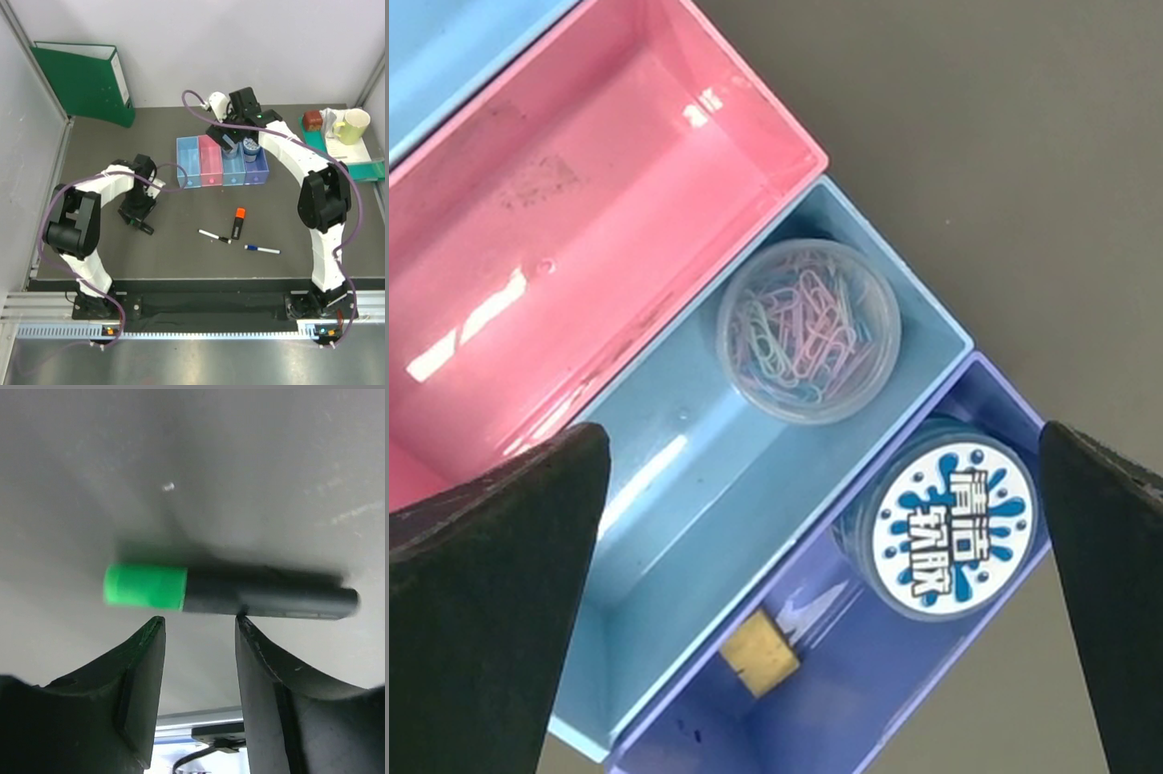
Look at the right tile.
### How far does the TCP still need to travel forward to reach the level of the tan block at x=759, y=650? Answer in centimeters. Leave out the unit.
0.9

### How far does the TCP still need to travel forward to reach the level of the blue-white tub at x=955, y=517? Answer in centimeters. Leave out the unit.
2.7

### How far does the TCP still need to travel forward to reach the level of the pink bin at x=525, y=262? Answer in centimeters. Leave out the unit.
10.2

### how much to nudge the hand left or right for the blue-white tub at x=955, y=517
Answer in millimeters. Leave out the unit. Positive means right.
41

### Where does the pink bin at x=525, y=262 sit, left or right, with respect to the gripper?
left

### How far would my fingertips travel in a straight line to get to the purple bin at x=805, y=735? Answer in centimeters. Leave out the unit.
17.0

